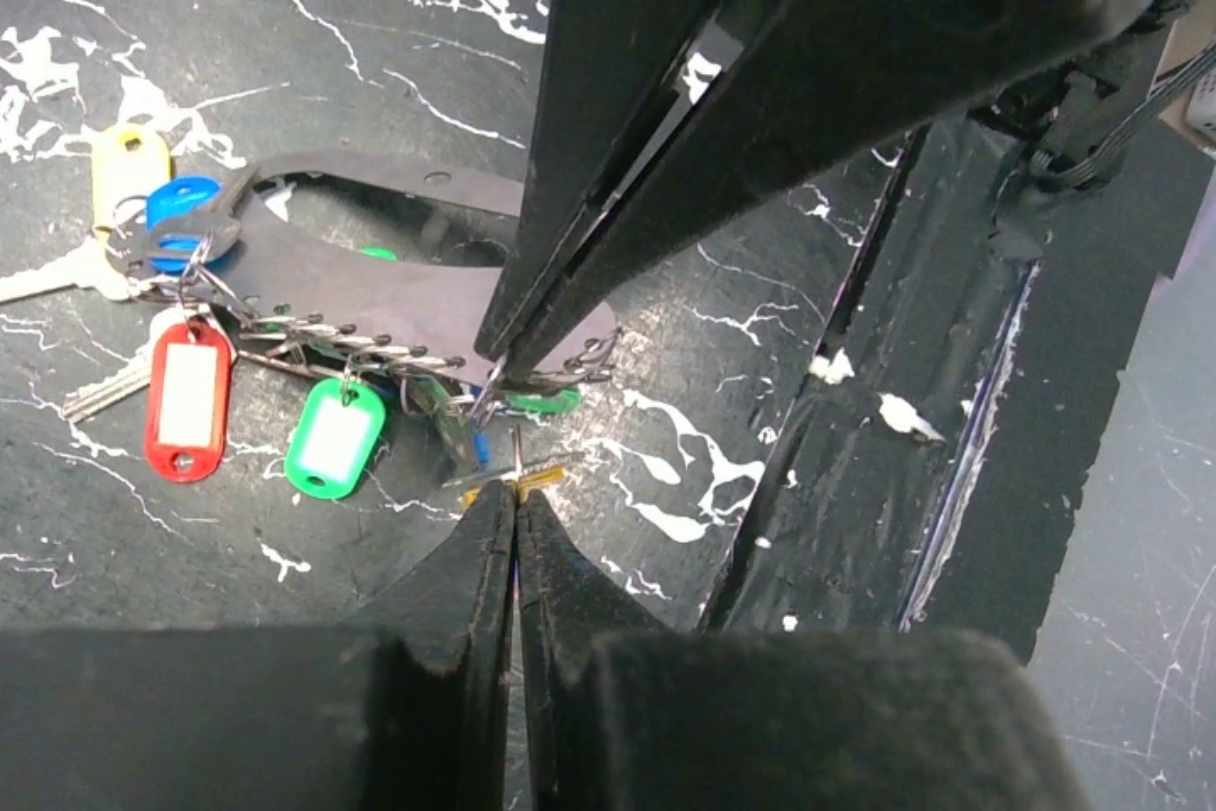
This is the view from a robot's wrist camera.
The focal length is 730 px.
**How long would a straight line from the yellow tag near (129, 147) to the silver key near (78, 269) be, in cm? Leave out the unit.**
4.2

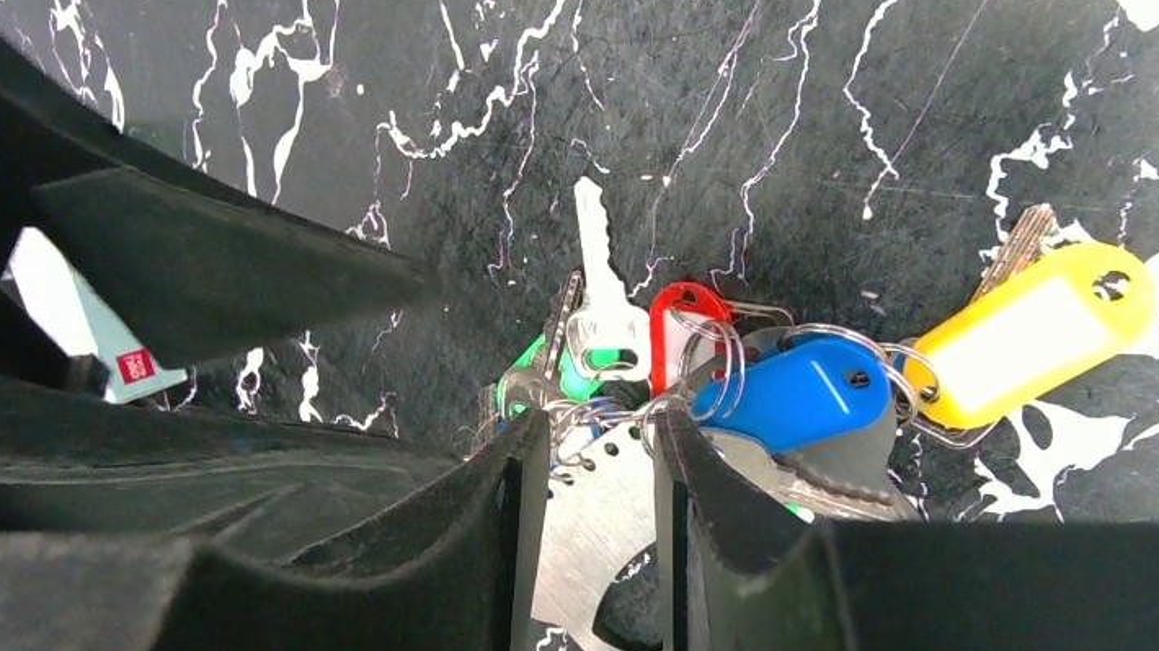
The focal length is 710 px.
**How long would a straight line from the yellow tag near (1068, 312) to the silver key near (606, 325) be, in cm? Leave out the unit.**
10.5

